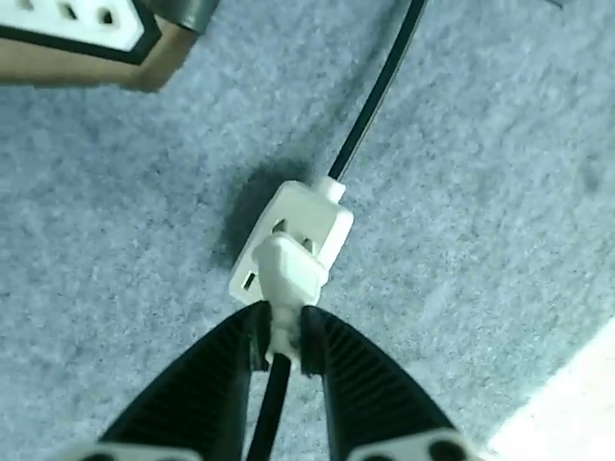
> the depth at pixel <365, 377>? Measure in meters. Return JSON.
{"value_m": 0.096}
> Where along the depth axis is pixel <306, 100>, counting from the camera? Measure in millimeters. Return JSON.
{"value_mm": 159}
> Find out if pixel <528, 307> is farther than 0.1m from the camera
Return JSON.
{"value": true}
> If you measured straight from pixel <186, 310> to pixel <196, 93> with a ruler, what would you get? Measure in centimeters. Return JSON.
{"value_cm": 8.6}
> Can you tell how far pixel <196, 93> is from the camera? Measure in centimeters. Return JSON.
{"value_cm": 14.9}
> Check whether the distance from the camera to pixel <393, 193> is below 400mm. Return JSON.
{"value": true}
